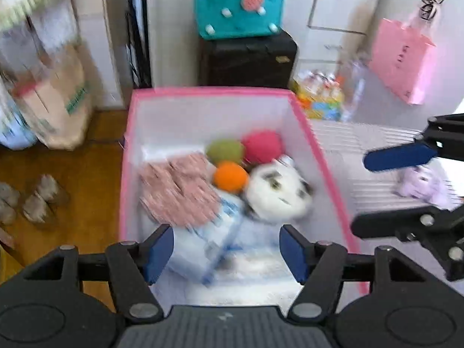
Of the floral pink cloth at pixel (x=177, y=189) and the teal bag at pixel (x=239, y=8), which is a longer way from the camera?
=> The teal bag is more distant.
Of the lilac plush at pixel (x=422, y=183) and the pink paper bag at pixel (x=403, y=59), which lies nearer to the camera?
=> Should be the lilac plush.
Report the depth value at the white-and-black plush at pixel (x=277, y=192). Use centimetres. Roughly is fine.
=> Roughly 29 centimetres.
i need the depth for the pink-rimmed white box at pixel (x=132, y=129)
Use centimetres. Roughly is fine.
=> Depth: 29 centimetres.
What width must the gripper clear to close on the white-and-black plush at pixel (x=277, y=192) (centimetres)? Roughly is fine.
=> 7 centimetres or so.
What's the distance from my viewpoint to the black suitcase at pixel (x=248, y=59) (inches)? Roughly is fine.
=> I'd estimate 36 inches.
